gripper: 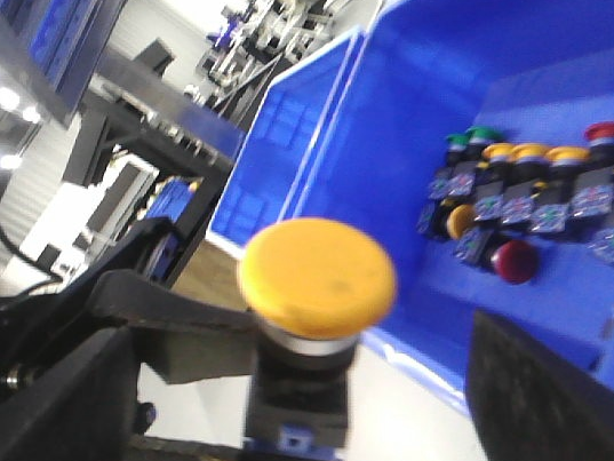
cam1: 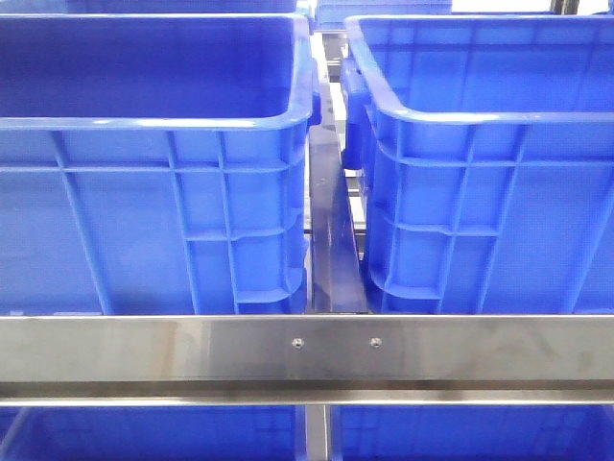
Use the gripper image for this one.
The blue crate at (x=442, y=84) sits 65.0 centimetres from the camera.
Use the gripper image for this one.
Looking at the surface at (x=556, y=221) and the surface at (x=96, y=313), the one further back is the surface at (x=556, y=221).
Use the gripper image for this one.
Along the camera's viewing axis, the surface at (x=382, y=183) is 63.5 centimetres out.
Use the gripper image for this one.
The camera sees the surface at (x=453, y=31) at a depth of 57.2 centimetres.
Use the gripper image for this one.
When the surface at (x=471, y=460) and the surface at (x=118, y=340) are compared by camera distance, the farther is the surface at (x=471, y=460).
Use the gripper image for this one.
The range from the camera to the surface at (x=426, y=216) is 61.2 centimetres.
